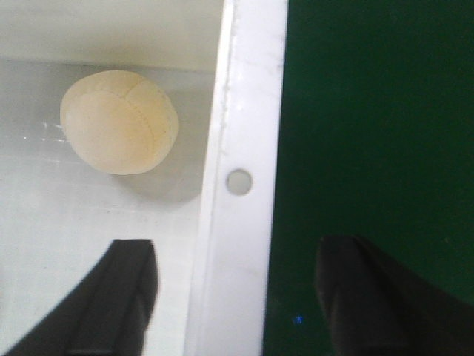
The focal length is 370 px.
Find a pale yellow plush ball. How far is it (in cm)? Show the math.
Location: (119, 120)
Opposite edges: (61, 122), (178, 122)
Apparent span = 178 - 61 = 117 px
Physical span: about 8.4 cm
Depth = focal length * physical span / apparent span = 370 * 8.4 / 117 = 26.6 cm
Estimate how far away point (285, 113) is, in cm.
33.9
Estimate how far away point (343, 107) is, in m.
0.329
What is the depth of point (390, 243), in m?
0.313
